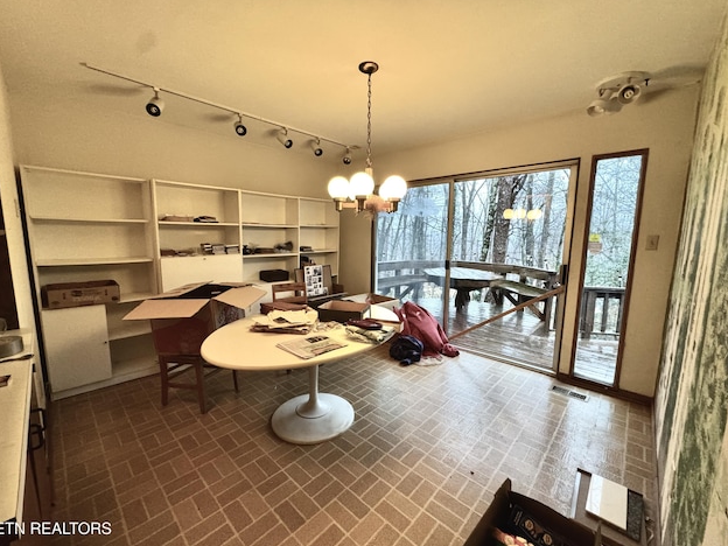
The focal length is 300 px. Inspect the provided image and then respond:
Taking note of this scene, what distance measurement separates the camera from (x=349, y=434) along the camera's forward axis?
219 cm

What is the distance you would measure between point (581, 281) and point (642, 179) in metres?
1.00

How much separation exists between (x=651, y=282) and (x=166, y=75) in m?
4.26

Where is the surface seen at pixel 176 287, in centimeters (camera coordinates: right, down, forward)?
(-192, 15, 306)

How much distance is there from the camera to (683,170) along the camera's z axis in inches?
92.2

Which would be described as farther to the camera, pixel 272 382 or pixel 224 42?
pixel 272 382

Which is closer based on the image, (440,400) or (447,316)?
(440,400)

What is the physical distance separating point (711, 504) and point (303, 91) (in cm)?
310

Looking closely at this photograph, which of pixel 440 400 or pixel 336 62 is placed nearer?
pixel 336 62

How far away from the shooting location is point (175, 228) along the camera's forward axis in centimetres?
338

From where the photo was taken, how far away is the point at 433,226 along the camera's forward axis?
4112 millimetres

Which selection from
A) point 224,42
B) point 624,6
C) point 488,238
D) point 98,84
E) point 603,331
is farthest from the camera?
point 488,238

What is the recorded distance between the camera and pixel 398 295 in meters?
4.73

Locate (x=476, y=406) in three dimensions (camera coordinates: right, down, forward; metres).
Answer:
(0.97, 1.16, 2.55)

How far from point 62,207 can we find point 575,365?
5.13 meters

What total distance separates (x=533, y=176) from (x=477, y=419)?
256 cm

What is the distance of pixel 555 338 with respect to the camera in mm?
3103

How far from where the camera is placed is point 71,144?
107 inches

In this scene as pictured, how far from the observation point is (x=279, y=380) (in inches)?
117

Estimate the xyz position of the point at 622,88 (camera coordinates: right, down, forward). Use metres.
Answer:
(1.90, -1.36, 2.17)

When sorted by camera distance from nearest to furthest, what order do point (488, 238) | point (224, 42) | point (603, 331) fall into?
point (224, 42) → point (603, 331) → point (488, 238)

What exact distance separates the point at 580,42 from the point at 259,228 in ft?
12.0

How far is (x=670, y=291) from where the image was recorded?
2.42 metres
